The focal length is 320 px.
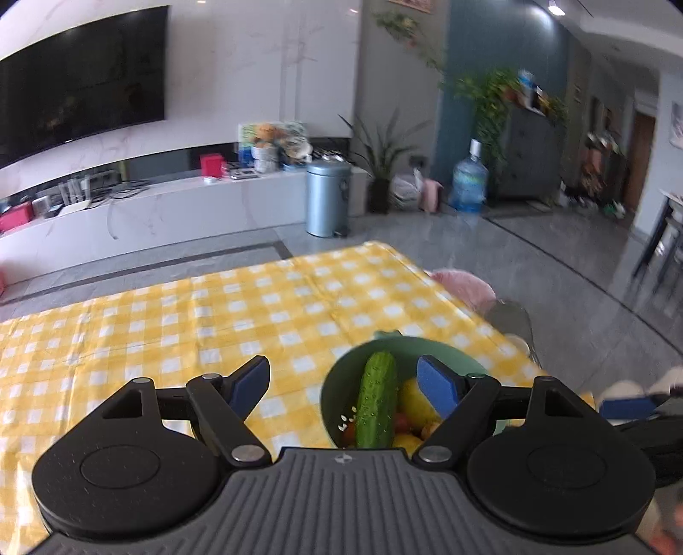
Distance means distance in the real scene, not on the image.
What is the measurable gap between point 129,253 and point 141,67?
1047 millimetres

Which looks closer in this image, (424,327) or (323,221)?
(424,327)

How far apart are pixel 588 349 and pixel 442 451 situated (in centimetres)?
145.3

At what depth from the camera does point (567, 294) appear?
142.0cm

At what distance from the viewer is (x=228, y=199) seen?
1.625 metres

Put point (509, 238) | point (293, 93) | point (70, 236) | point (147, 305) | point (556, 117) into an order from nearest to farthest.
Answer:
point (147, 305) → point (70, 236) → point (293, 93) → point (509, 238) → point (556, 117)

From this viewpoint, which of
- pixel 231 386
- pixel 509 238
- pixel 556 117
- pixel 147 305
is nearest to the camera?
pixel 231 386

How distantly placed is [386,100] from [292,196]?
101.1 centimetres

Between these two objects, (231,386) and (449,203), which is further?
(449,203)

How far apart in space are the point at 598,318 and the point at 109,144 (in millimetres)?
2826

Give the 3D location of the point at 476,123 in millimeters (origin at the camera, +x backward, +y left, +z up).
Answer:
(-2316, -1148, 1393)

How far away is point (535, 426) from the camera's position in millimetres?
63

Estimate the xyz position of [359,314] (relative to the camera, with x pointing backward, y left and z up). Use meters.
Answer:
(-0.533, -0.028, -0.049)

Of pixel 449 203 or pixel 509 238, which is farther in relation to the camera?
pixel 449 203

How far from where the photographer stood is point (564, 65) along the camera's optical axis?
7.691 feet

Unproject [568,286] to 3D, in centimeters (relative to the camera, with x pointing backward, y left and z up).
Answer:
(-150.2, -129.5, -0.5)

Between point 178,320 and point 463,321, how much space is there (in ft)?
1.603

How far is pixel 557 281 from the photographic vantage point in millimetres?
1535

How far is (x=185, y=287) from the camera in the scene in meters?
0.564

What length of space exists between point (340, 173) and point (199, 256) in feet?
2.754

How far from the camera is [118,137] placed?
133.5 cm

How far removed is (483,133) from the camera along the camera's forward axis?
2.300m

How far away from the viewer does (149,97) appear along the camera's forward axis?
1.256 m
